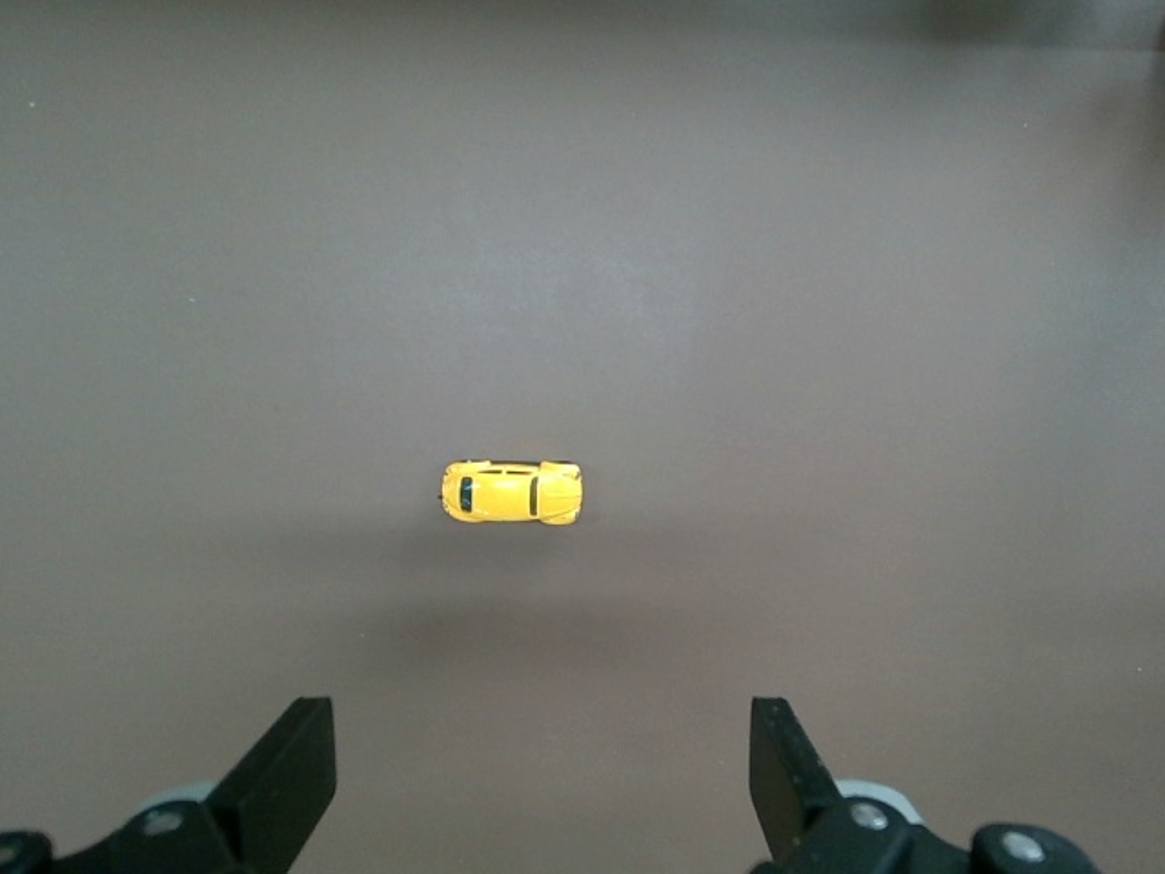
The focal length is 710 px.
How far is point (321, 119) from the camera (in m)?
0.520
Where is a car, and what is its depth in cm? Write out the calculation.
Location: (510, 494)
Opposite edges: (441, 493), (583, 493)
Span in pixels = 583 - 441 = 142 px
True span ≈ 10.8 cm
Depth = focal length · true span / span in pixels = 710 · 10.8 / 142 = 54.0 cm
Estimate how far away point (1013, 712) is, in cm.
60.8
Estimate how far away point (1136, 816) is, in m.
0.626
